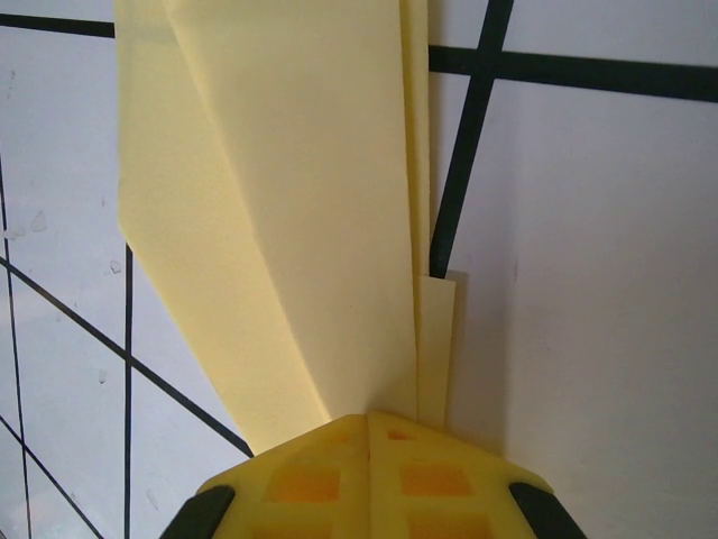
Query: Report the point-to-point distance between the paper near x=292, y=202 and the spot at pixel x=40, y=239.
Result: About 14.1 cm, straight-line.
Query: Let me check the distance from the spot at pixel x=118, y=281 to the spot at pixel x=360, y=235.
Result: Roughly 10.2 cm in a straight line.
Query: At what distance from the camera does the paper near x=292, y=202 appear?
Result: It's 8.8 cm away.
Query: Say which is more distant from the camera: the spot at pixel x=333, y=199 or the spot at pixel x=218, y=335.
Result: The spot at pixel x=218, y=335 sits farther back.
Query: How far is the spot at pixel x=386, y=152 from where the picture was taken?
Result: Estimated at 7.4 cm.
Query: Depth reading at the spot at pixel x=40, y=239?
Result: Looks like 17.3 cm.
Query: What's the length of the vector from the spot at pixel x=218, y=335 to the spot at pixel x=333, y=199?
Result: It comes to 5.4 cm.
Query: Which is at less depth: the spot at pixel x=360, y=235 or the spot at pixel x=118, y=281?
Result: The closer one is the spot at pixel x=360, y=235.
